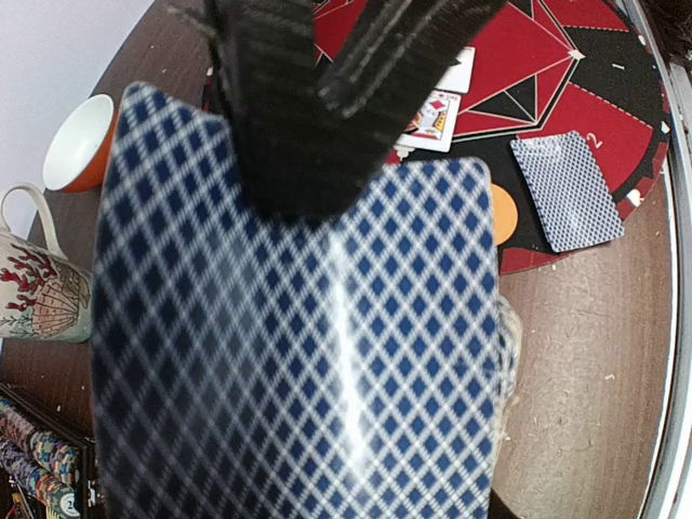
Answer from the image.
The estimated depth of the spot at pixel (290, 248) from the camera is 2 in.
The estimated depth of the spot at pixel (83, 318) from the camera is 11 in.
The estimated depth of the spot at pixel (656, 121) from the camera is 9 in.
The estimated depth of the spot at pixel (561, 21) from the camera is 11 in.
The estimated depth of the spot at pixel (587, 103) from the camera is 10 in.
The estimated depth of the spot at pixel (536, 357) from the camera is 8 in.
